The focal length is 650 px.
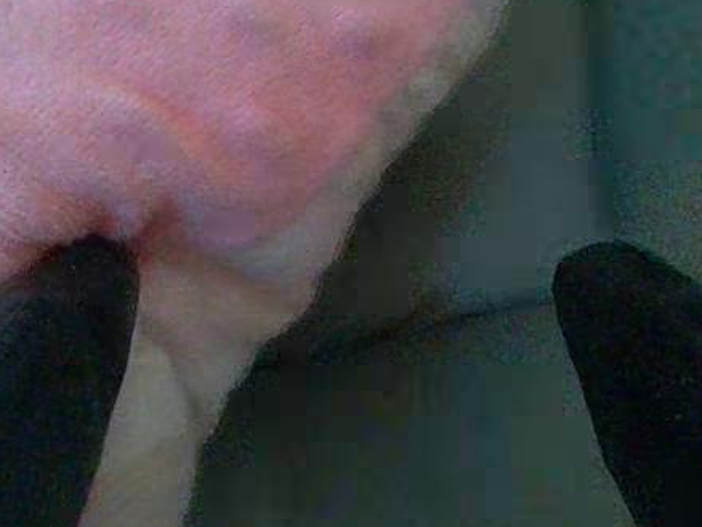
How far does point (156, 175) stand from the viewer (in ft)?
0.28

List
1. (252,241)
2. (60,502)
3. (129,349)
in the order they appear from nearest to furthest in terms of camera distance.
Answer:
(60,502)
(129,349)
(252,241)

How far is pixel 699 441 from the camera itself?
7.1cm

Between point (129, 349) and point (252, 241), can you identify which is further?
point (252, 241)

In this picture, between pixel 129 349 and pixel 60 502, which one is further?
pixel 129 349

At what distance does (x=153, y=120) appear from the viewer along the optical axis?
85 millimetres

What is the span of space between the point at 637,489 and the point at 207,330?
0.234 feet

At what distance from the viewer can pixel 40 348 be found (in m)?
0.07

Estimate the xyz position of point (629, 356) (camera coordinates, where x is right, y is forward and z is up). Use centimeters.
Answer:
(3.4, 8.3, -1.1)

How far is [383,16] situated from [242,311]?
6.1 centimetres

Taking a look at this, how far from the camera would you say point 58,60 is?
82 mm

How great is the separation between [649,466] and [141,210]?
72mm

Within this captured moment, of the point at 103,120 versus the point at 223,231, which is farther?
the point at 223,231

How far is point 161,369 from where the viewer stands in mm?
105

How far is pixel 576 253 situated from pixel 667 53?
0.593ft

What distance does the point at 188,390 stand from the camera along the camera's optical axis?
0.380ft

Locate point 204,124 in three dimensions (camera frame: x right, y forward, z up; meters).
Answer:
(-0.021, 0.091, 0.020)

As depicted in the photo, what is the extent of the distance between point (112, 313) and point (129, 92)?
3.0cm

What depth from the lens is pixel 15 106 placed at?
77mm

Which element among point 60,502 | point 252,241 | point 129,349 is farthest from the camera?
point 252,241

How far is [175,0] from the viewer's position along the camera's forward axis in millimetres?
92

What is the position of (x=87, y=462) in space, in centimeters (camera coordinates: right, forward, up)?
(-3.1, 7.4, -2.3)

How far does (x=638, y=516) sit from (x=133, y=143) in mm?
79
